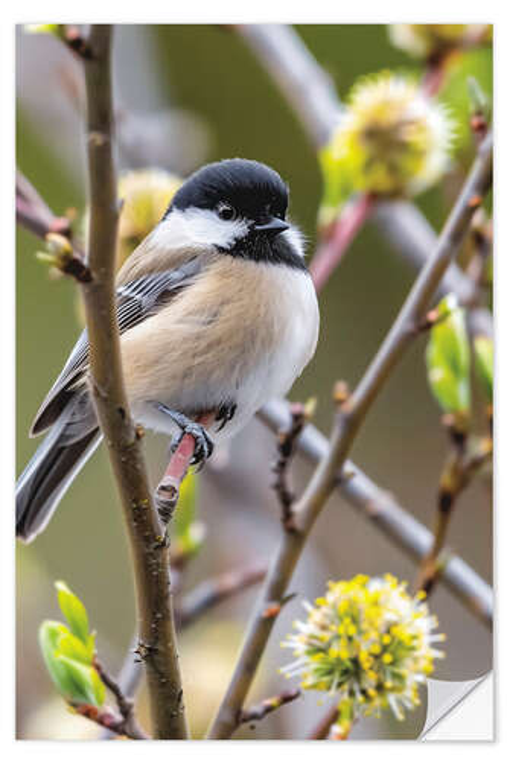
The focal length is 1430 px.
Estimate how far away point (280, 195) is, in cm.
40.3
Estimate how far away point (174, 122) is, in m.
0.481
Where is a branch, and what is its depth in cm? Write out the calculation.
Position in the image: (119, 408)
Endpoints: (95, 25), (168, 737)
Apparent size = sqrt((168 - 95)**2 + (737 - 25)**2) = 716 px
Actual size ~ 16.6 cm
Distance from the camera = focal length * actual size / apparent size = 1430 * 16.6 / 716 = 33.2 cm
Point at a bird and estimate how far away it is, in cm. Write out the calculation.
Position in the image: (191, 329)
Endpoints: (23, 539), (288, 192)
Apparent size = sqrt((288 - 23)**2 + (539 - 192)**2) = 437 px
Actual size ~ 12.3 cm
Distance from the camera = focal length * actual size / apparent size = 1430 * 12.3 / 437 = 40.2 cm
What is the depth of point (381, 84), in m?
0.456
